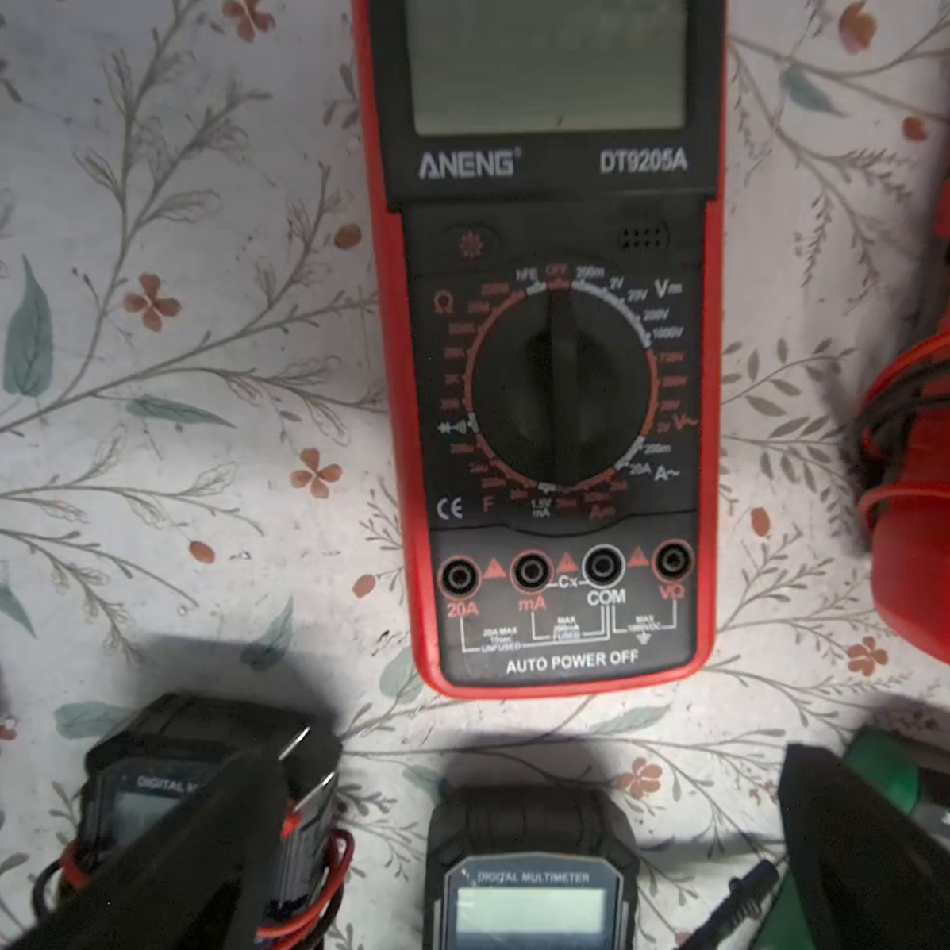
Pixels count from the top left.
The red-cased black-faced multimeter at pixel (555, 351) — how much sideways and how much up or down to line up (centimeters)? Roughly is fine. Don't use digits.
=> right by one centimetre, then up by five centimetres
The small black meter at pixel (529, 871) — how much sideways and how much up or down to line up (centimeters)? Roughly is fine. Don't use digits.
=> right by zero centimetres, then down by eight centimetres
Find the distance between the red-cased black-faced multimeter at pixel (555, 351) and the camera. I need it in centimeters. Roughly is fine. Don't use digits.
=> thirteen centimetres
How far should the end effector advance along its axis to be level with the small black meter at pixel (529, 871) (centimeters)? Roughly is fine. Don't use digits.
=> three centimetres
